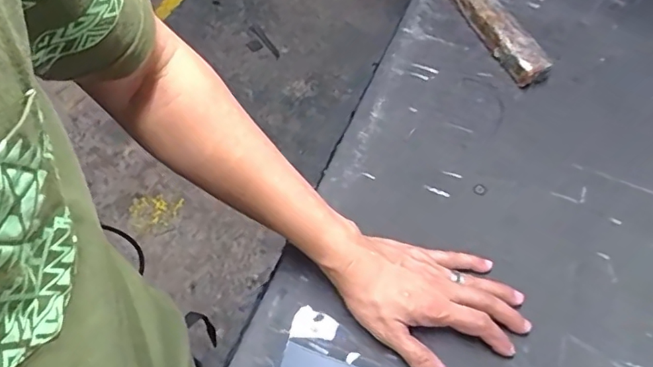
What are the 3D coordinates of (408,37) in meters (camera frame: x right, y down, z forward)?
(0.110, -0.200, 0.715)

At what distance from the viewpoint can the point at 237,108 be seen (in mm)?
420

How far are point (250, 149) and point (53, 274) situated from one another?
20.7 centimetres

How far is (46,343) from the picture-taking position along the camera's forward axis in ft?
0.74

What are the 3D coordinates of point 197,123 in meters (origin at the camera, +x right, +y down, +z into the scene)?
(-0.102, -0.047, 0.392)

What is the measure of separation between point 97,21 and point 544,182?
49.3cm

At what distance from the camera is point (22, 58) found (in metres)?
0.19

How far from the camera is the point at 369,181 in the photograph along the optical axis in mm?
577

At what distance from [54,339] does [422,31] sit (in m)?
0.63

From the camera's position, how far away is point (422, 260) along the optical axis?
0.49m

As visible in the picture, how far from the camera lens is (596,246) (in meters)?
0.56

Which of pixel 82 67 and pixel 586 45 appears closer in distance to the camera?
pixel 82 67

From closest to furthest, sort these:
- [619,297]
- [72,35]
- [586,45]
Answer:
[72,35]
[619,297]
[586,45]

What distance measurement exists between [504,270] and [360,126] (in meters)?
0.22

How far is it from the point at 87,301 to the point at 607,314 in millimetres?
480

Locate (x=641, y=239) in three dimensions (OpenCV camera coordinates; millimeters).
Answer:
(328, 59, 578)

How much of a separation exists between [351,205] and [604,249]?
26.2 cm

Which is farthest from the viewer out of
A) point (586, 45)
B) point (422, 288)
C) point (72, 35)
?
point (586, 45)

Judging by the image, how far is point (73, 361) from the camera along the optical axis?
243mm

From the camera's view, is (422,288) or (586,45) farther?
(586,45)

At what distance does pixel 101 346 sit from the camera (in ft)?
0.86

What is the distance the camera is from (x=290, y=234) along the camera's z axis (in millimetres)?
451

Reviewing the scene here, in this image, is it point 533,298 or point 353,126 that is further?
point 353,126
